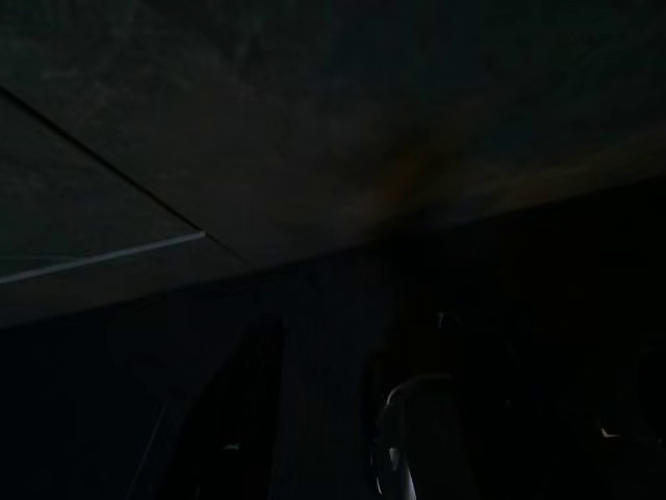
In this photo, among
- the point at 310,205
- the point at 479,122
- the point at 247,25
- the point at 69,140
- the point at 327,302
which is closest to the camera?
the point at 247,25

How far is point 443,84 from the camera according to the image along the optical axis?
17.7 cm

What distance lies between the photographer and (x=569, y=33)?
0.523 ft

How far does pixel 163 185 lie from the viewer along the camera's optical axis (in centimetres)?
22.3

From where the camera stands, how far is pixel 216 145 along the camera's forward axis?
19.1 centimetres

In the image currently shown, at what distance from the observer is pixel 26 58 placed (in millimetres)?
121

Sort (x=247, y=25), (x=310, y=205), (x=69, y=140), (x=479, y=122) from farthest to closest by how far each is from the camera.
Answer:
(x=310, y=205), (x=479, y=122), (x=69, y=140), (x=247, y=25)

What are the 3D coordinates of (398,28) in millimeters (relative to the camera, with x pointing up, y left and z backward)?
(74, -21, -139)

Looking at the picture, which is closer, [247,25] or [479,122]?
[247,25]

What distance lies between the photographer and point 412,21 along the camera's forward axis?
136mm

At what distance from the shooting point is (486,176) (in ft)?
1.054

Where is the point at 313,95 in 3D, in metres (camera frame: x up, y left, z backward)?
(0.062, 0.009, -0.166)

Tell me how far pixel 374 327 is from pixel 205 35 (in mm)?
500

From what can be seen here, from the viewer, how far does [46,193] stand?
20.4 centimetres

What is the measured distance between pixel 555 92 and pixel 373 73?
103mm

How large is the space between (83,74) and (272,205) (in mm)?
165

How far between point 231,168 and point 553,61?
158 millimetres

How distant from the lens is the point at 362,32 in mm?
138

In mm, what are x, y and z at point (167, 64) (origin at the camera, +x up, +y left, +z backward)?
(60, 55, -134)

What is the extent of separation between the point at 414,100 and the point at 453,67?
0.078ft

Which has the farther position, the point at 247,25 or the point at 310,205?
the point at 310,205

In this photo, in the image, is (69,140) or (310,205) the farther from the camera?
(310,205)

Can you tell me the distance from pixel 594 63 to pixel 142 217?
257 millimetres
